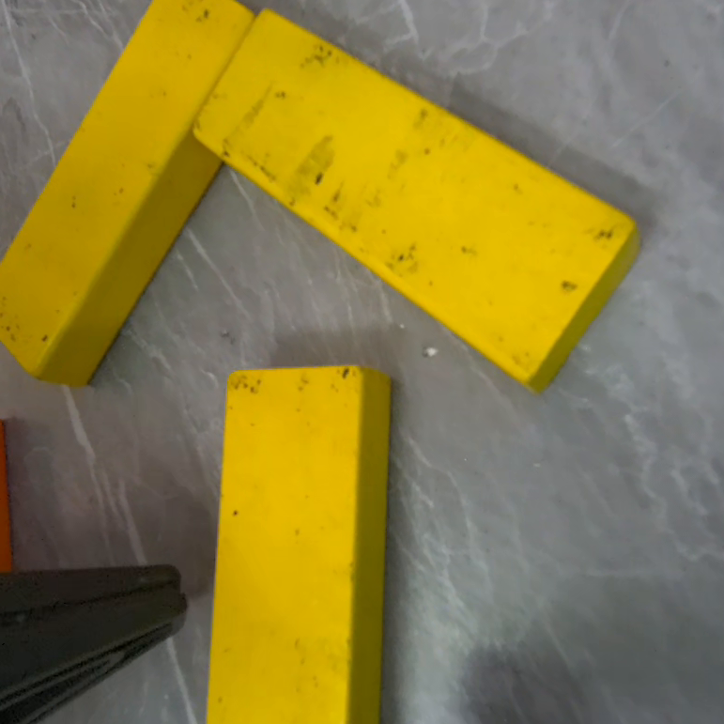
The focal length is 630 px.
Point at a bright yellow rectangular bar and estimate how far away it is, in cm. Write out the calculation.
Position in the image: (133, 170)
Edge pixels: (22, 364), (234, 1)
Span in the image = sqrt((234 - 22)^2 + (364 - 1)^2) = 420 px
Actual span: about 8.9 cm
Depth = focal length * actual span / span in the image = 630 * 8.9 / 420 = 13.3 cm
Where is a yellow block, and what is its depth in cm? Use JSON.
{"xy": [478, 233], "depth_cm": 10.8}
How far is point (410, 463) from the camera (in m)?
0.123
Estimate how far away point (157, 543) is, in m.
0.144
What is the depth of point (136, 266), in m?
0.147
